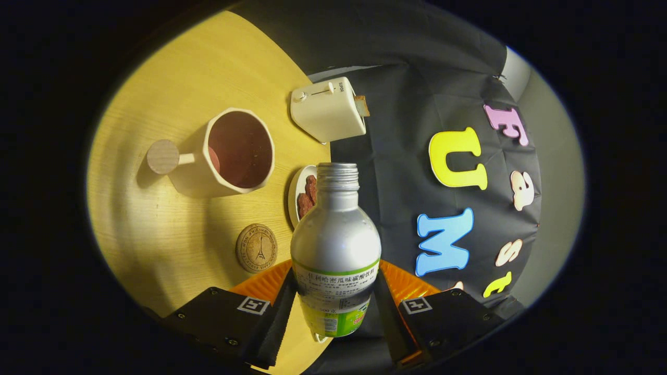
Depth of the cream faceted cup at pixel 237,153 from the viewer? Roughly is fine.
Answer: 6 in
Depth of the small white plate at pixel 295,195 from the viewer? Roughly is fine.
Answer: 12 in
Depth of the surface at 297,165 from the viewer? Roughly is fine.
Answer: 15 in
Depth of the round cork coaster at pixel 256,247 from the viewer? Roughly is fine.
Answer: 8 in
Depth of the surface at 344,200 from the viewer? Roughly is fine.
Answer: 4 in
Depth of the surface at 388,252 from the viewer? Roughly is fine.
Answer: 25 in
